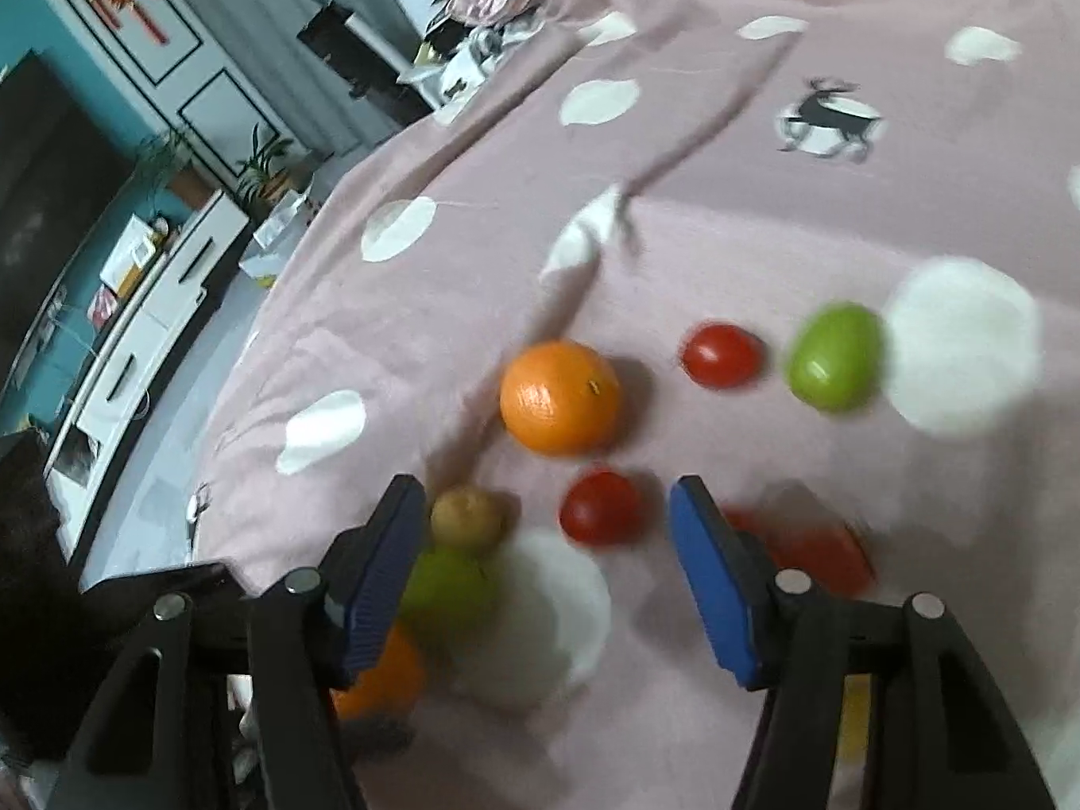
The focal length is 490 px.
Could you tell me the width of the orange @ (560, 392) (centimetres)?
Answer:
Around 4.4 cm across.
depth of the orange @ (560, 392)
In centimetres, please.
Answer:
17.2 cm from the camera.
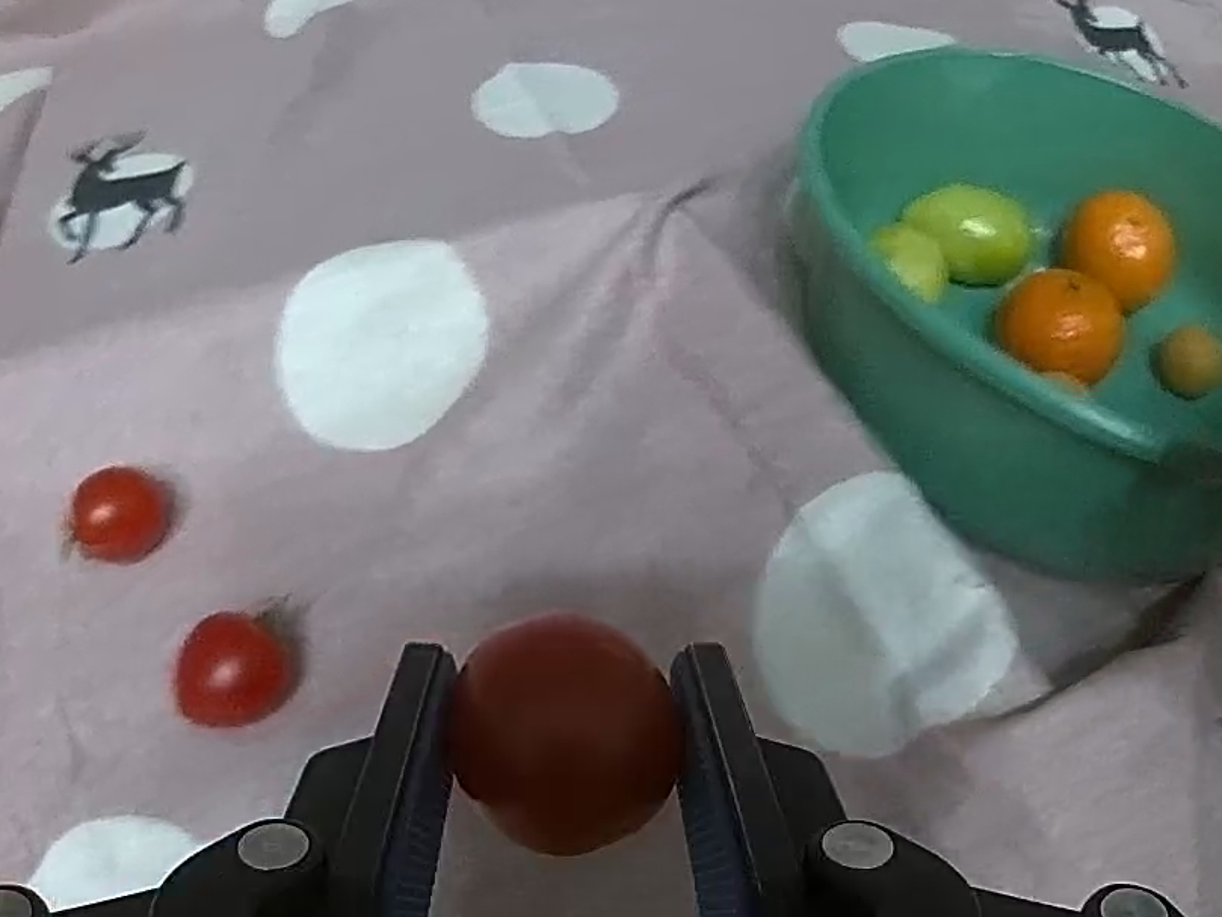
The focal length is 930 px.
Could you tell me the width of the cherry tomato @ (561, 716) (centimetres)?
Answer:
Around 3.0 cm across.
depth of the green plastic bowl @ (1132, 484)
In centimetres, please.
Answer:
18.6 cm from the camera.
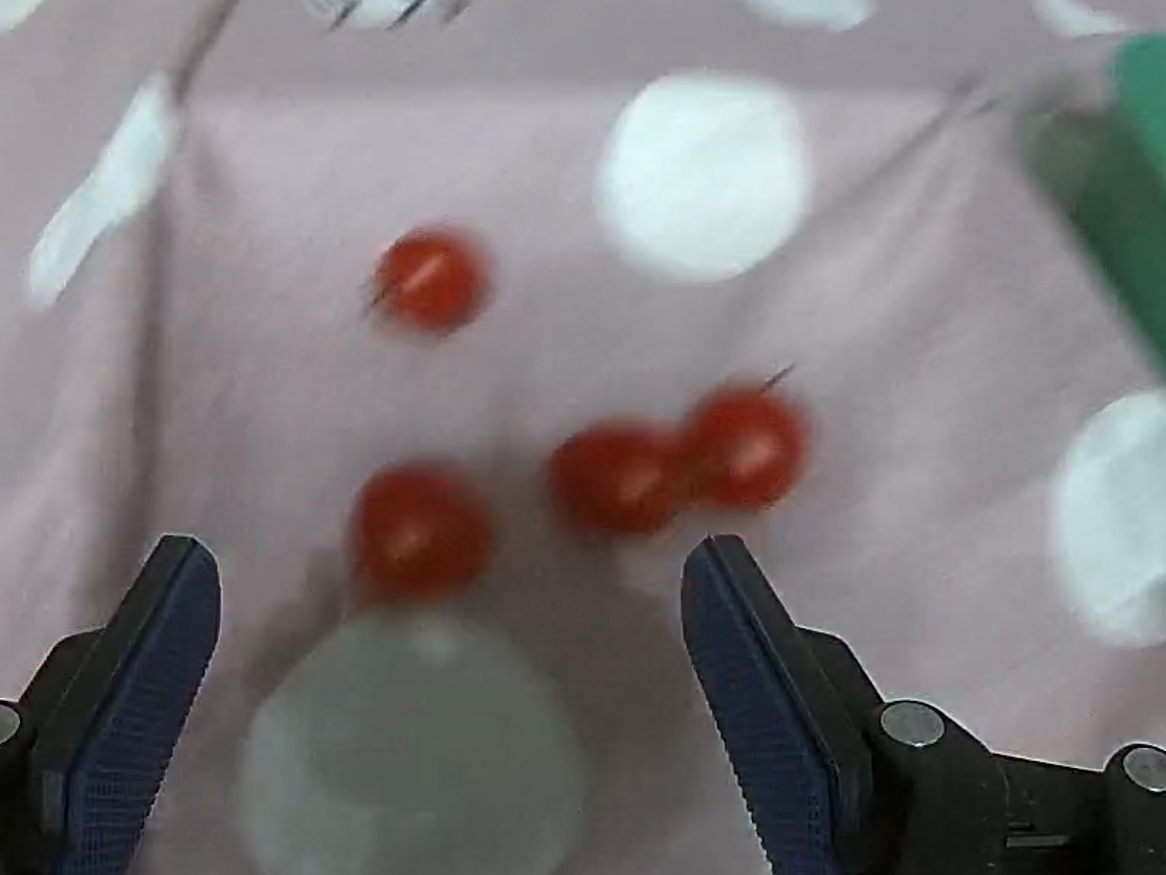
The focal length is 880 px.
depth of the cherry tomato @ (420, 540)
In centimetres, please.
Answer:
17.3 cm from the camera.
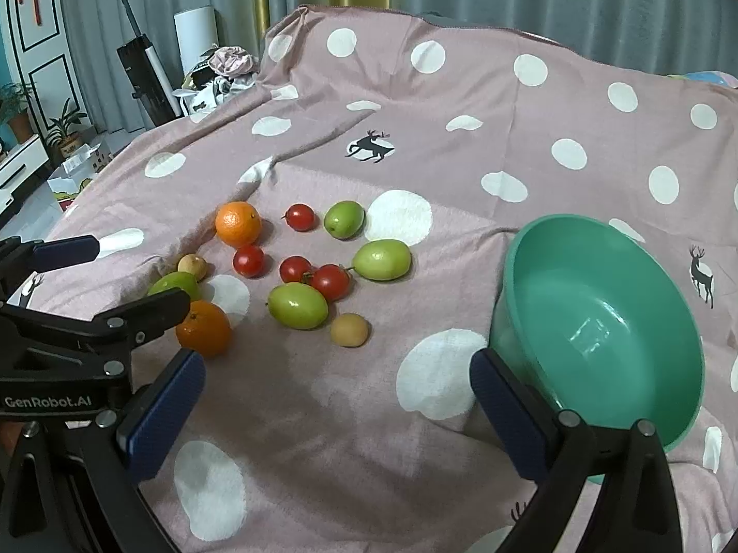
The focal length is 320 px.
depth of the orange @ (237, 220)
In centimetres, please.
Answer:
28.6 cm from the camera.
